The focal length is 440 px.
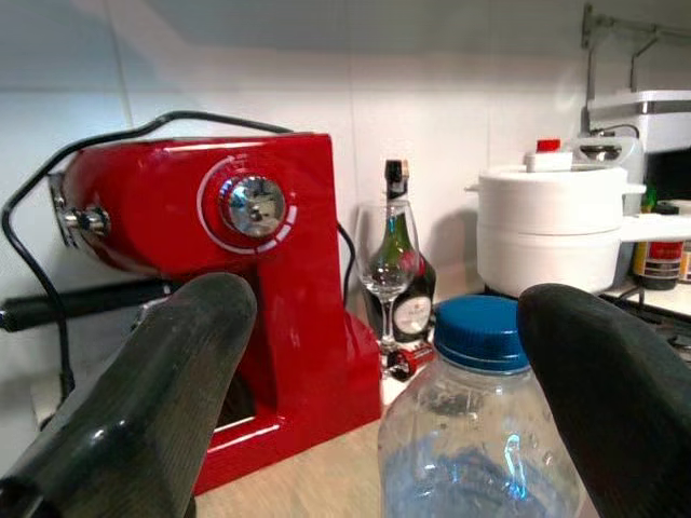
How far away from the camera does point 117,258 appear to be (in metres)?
0.316

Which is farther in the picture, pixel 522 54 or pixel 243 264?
pixel 522 54

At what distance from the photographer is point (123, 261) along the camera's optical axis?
31.6 cm

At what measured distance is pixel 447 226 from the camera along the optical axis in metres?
0.759

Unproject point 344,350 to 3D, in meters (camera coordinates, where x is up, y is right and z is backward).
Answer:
(-0.084, -0.003, -0.412)

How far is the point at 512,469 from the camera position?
123 mm

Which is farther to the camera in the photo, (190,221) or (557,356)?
(190,221)

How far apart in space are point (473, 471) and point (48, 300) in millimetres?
370

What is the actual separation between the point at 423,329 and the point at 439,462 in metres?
0.465

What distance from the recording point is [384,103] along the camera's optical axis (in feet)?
2.104

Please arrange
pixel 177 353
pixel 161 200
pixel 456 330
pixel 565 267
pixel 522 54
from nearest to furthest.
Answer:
pixel 177 353
pixel 456 330
pixel 161 200
pixel 565 267
pixel 522 54

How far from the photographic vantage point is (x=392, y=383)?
1.641ft

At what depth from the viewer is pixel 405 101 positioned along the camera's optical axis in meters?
0.661

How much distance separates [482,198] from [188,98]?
0.405 meters

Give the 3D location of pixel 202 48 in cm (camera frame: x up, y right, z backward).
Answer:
(24.2, -16.6, -49.3)

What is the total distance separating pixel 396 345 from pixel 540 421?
1.436ft

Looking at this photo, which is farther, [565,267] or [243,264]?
[565,267]

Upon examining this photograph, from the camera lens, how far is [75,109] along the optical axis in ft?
1.437

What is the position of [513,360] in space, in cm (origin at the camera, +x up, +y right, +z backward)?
(-2.7, 4.5, -12.0)

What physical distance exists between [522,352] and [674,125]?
98.2cm

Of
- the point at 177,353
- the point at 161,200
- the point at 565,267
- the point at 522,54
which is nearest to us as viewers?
the point at 177,353

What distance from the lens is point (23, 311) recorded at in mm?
349

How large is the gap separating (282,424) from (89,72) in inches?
15.60
